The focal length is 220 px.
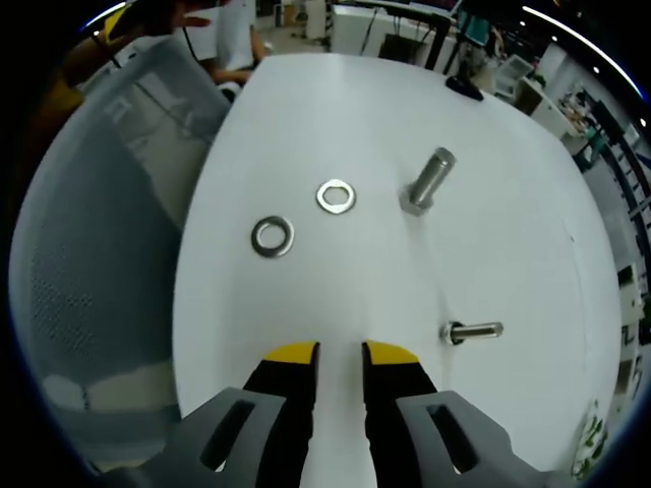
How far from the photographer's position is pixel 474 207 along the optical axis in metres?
0.201

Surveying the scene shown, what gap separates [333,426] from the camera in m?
0.118

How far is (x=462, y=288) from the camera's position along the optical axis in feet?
0.541

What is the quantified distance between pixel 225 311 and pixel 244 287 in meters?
0.025

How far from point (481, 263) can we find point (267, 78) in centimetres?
42.1

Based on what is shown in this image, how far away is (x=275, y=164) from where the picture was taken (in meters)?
0.200

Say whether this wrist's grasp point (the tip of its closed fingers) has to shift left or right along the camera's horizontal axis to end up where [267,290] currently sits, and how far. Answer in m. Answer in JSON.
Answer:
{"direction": "left", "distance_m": 0.054}

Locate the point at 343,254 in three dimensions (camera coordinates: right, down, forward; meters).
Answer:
(0.008, 0.006, 0.169)

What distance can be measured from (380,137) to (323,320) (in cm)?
20.8

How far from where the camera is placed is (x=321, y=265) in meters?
0.165

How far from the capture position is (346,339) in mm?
145

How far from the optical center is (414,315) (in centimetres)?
15.4

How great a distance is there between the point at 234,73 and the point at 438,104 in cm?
62.6

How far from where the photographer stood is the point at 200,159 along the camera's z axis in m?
0.216

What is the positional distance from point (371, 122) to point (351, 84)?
0.117 meters

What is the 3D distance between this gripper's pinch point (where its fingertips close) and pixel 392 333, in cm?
4.6

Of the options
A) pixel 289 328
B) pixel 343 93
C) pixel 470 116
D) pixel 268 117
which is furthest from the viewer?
pixel 470 116

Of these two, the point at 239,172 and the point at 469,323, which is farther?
the point at 239,172

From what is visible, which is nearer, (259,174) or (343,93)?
(259,174)

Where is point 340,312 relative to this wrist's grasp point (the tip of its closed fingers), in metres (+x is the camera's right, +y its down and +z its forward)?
(0.001, -0.014, 0.027)

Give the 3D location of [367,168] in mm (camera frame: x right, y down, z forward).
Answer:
(35, -80, 206)

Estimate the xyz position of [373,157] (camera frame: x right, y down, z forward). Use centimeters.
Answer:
(4.3, -9.6, 21.3)

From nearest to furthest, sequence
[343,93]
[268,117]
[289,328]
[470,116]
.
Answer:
[289,328] < [268,117] < [343,93] < [470,116]

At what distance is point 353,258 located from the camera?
0.169 metres

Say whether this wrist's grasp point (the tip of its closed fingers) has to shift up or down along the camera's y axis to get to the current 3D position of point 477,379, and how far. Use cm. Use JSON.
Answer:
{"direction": "down", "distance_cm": 5.6}

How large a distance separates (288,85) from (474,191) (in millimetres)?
312
